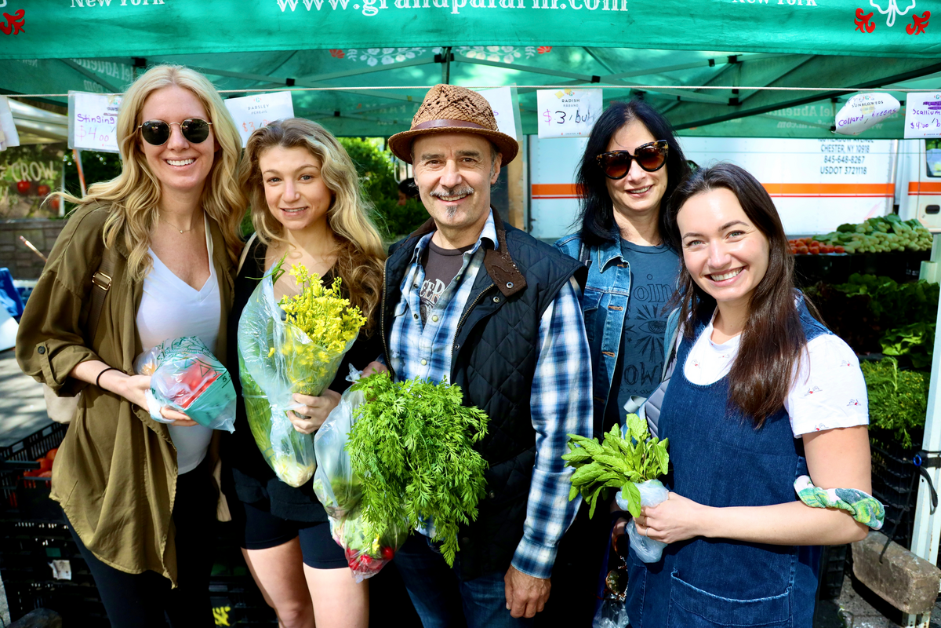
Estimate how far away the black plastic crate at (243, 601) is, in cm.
285.5
